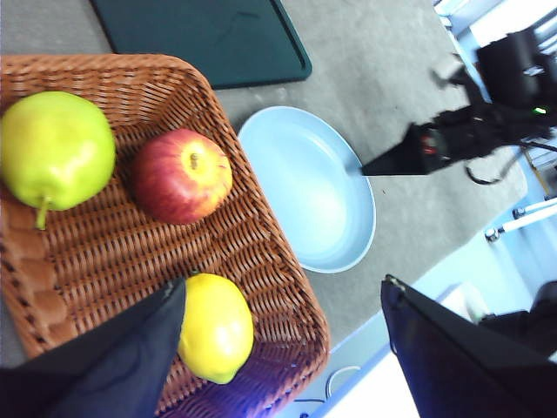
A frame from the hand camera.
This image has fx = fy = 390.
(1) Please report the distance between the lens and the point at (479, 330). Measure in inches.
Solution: 2.9 in
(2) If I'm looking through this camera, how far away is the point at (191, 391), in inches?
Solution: 3.4 in
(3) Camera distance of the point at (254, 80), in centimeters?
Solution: 47.4 cm
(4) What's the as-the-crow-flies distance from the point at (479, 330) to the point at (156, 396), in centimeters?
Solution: 5.9 cm
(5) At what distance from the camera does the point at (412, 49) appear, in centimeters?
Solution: 78.5 cm
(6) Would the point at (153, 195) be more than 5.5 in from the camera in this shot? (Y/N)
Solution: Y
